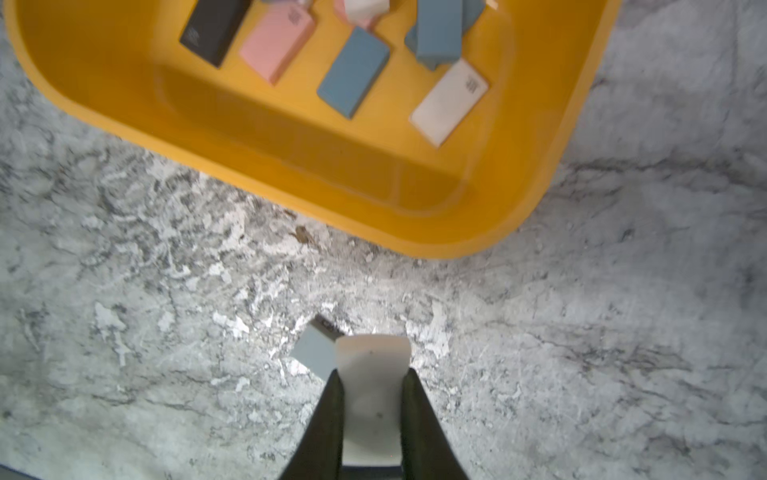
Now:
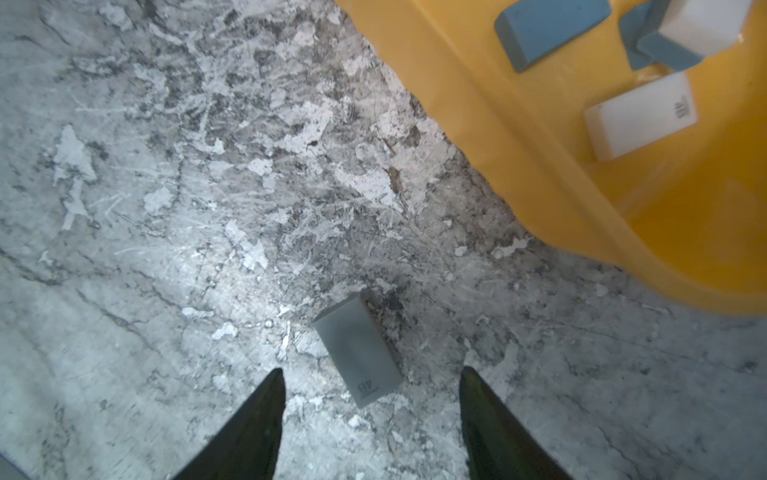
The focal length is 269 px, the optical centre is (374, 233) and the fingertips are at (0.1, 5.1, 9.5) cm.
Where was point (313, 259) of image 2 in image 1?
[275, 311]
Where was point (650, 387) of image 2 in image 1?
[554, 286]
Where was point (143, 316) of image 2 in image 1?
[189, 397]
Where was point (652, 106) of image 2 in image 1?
[449, 95]
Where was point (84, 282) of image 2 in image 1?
[147, 392]
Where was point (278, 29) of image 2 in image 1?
[187, 177]
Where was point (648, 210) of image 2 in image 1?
[483, 166]
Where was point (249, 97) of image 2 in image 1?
[189, 229]
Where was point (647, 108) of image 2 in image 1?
[446, 98]
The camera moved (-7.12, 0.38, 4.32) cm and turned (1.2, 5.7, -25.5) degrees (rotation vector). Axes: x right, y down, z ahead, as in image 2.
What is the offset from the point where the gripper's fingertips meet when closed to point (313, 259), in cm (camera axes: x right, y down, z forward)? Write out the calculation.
Same point in image 1: (275, 311)
Lens distortion: small
Corrected for the turn = (275, 311) rotated by (-1.2, -5.7, 25.5) degrees = (217, 262)
Parallax in x = 217 − 313 = -96 px
Pixels from centre = 217 − 374 = -157 px
Depth = (focal length × move right − pixels from centre × move ahead) / parallax = (269 × (-7.12) − (-157) × 4.32) / (-96) = (-1915.28 − (-678.24)) / (-96) = -1237.04 / (-96) = 12.9 cm
Right of the camera = (x − centre x) × depth / focal length = (313 − 374) × 12.9 / 269 = -2.9 cm
Down from the camera = (y − centre y) × depth / focal length = (259 − 233) × 12.9 / 269 = 1.2 cm
From the fingertips = (right, down, depth) − fingertips = (-2.9, 1.2, 12.9) − (0.1, 5.1, 9.5) = (-3.0, -3.9, 3.4) cm
Between the fingers? no
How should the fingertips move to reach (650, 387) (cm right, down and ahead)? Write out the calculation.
Same point in image 1: (554, 286)
Lens distortion: small
Corrected for the turn = (554, 286) rotated by (-1.2, -5.7, 25.5) degrees = (481, 352)
Parallax in x = 481 − 650 = -169 px
Pixels from centre = 481 − 374 = 107 px
Depth = (focal length × move right − pixels from centre × move ahead) / parallax = (269 × (-7.12) − 107 × 4.32) / (-169) = (-1915.28 − 462.24) / (-169) = -2377.52 / (-169) = 14.1 cm
Right of the camera ≈ 14.5 cm
Down from the camera ≈ 7.6 cm
From the fingertips = (right, down, depth) − fingertips = (14.5, 7.6, 14.1) − (0.1, 5.1, 9.5) = (14.4, 2.5, 4.6) cm
Between the fingers? no
